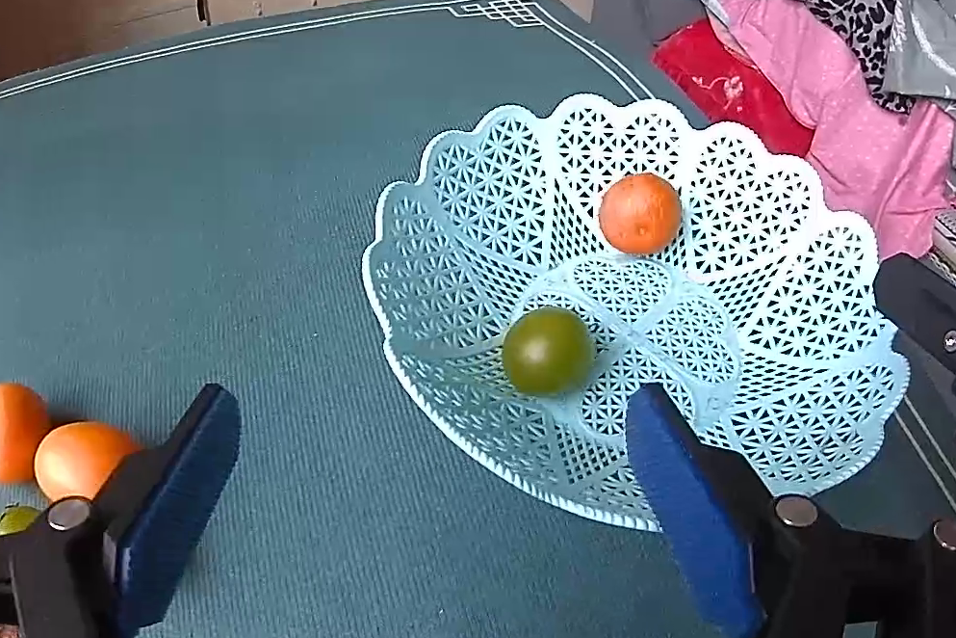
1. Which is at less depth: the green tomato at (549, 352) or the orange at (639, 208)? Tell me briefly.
The green tomato, it seems.
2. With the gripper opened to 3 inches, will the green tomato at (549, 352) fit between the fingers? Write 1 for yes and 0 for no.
1
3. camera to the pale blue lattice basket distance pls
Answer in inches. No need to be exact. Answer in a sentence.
Its depth is about 9 inches.
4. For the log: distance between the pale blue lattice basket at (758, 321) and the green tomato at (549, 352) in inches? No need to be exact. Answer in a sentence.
My estimate is 4 inches.
